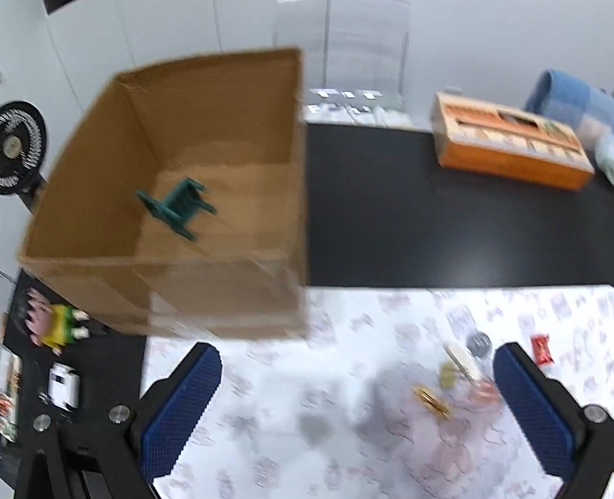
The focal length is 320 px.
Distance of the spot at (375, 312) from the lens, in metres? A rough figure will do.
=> It's roughly 0.41 metres from the lens.
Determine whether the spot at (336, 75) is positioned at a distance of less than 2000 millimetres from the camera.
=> Yes
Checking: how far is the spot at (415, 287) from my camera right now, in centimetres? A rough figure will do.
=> It's roughly 42 centimetres from the lens.
